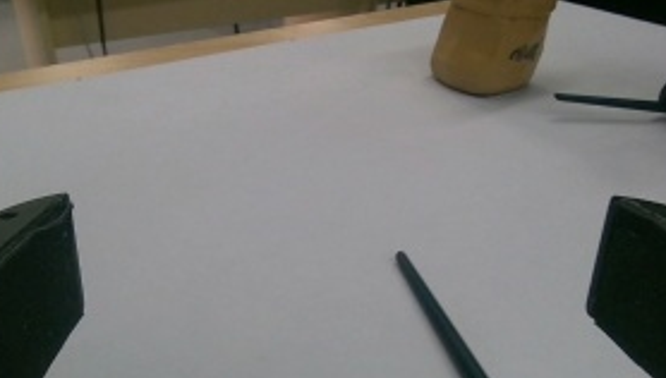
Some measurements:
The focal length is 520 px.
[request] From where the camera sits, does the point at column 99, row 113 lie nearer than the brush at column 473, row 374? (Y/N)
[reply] N
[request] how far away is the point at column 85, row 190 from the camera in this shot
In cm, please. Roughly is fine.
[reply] 26
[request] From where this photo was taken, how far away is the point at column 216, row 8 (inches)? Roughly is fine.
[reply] 66
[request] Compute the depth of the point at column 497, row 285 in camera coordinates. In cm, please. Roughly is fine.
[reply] 23
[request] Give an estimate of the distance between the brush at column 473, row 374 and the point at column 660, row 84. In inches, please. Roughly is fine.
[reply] 15
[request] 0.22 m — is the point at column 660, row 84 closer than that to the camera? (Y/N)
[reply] N
